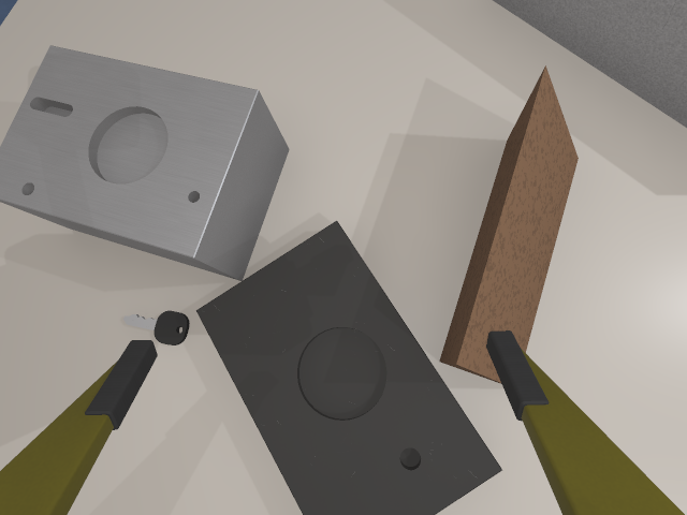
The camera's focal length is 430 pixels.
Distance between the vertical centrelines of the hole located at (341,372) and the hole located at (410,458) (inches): 2 inches
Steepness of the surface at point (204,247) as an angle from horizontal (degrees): 89°
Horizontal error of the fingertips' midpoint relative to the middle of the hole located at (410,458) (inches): 2 inches
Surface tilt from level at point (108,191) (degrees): 0°
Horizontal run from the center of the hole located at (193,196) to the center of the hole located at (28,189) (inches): 3 inches
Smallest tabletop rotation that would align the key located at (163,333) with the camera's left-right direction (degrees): 12°
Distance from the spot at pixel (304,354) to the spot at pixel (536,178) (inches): 6 inches
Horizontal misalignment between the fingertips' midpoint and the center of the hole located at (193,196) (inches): 4 inches
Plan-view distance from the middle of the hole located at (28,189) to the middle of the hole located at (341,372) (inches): 7 inches
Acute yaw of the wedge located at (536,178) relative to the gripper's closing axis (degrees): 69°
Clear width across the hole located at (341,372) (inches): 2 inches
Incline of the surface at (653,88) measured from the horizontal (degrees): 90°
